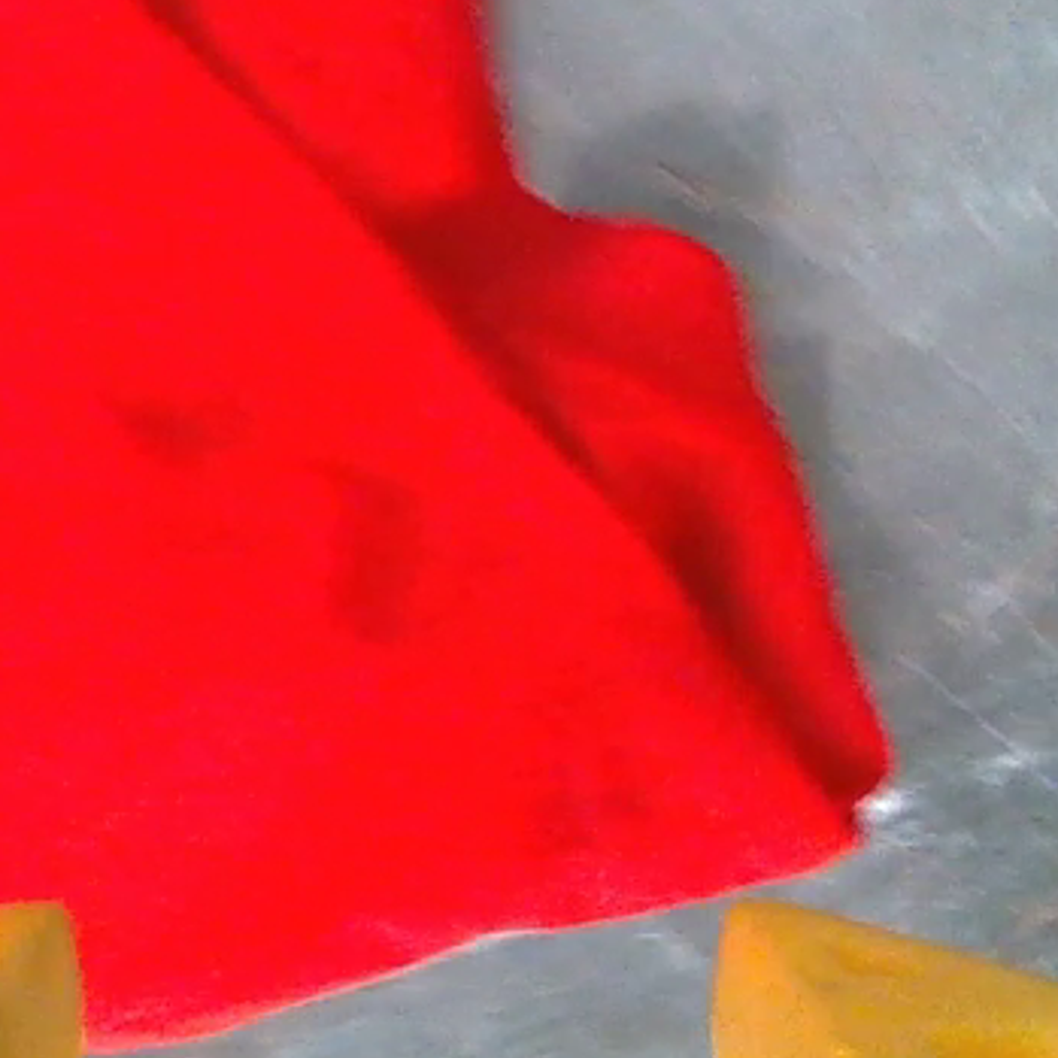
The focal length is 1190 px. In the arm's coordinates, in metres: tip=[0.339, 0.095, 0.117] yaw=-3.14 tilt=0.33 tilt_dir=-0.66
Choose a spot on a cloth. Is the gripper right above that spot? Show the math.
Cloth: at (31, 428)
Going straight down, the gripper lands at: (543, 620)
Error right in the picture ≈ -0.079 m
Error up in the picture ≈ 0.024 m
Picture right, in the arm's axes = (cos(yaw), sin(yaw)) = (cos(-3.14), sin(-3.14)) = (-1.000, -0.002)
Picture up, in the arm's axes = (-sin(yaw), cos(yaw)) = (0.002, -1.000)
Move = error right × picture right + error up × picture up = -0.079 × (-1.000, -0.002) + 0.024 × (0.002, -1.000) = (0.079, -0.024) m
Goal = tip + move = (0.339, 0.095) + (0.079, -0.024) = (0.418, 0.071) m
Distance to move = √(0.079² + (-0.024)²) = 0.083 m
Lined up (within 0.02 m)? 0.083 ≥ 0.02, so no
